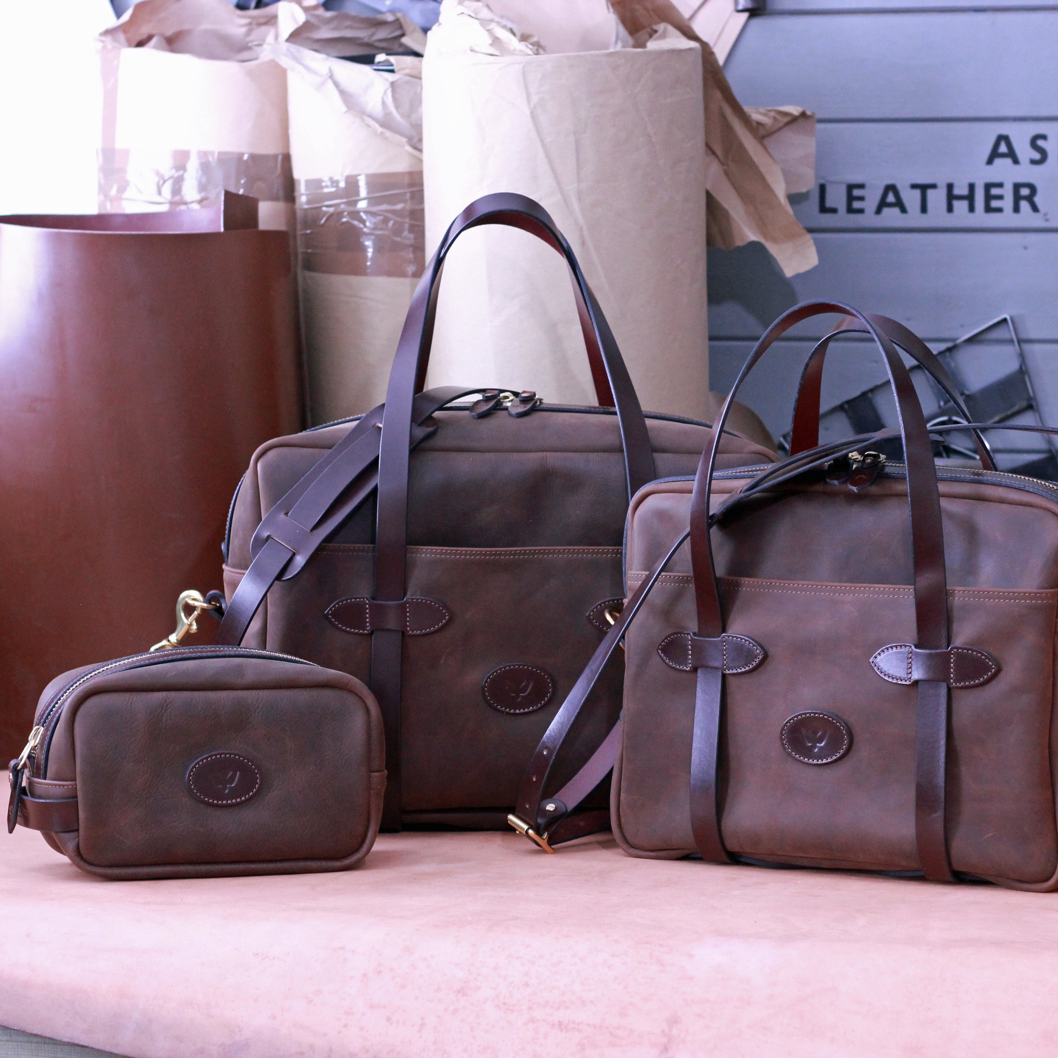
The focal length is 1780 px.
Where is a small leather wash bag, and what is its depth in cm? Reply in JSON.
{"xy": [203, 765], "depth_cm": 121.9}
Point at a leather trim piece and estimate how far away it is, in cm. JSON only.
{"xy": [935, 665], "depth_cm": 120.3}
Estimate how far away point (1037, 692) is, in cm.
118.9
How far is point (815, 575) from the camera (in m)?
1.248
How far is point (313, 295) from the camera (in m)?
1.722
